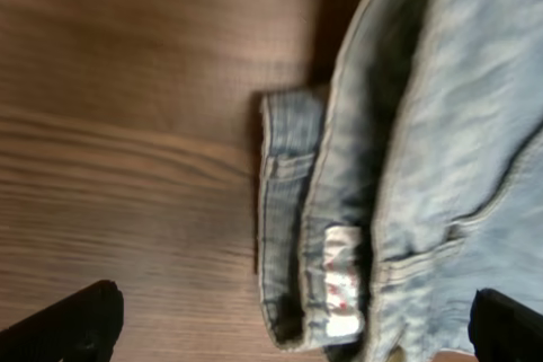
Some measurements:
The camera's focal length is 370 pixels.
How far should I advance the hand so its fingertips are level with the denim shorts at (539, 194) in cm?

11.8 centimetres

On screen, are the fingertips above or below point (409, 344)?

Above

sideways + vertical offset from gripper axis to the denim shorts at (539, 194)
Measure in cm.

Right 14.4 centimetres, then down 3.5 centimetres

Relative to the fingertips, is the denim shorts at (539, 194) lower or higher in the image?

Higher

